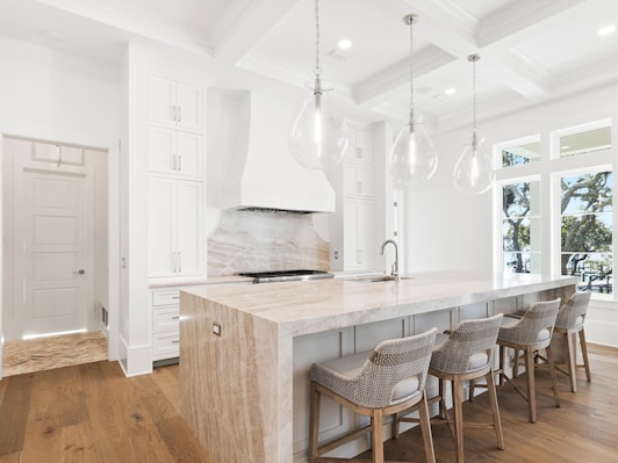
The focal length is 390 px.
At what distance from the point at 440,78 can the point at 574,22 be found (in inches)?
55.7

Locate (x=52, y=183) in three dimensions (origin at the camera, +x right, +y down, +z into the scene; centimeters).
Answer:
(-328, -60, 515)

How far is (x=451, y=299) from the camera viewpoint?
6.78 ft

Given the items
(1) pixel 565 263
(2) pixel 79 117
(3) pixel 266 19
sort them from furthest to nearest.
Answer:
(1) pixel 565 263 > (2) pixel 79 117 > (3) pixel 266 19

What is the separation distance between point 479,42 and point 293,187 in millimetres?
2456

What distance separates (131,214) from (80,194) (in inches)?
88.3

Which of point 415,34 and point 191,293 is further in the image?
point 415,34

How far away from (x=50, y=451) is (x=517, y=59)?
5.21 meters

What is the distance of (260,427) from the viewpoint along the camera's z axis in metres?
1.58

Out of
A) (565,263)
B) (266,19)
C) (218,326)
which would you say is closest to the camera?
(218,326)

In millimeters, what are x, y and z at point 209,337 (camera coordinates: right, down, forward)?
(-523, 562, 2044)

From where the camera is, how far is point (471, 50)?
3628 millimetres

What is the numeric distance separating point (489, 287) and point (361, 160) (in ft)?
11.8

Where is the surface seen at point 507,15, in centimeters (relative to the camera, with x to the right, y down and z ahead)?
(170, -184, 330)

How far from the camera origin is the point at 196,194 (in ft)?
13.8

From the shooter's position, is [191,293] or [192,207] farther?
[192,207]

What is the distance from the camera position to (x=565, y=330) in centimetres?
293

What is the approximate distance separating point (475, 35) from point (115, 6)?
3.12 meters

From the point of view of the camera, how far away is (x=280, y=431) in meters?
1.48

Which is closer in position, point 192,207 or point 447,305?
point 447,305

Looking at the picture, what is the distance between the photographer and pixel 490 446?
7.06ft

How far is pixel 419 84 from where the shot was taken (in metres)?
4.75

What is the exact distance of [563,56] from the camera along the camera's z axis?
13.4 ft
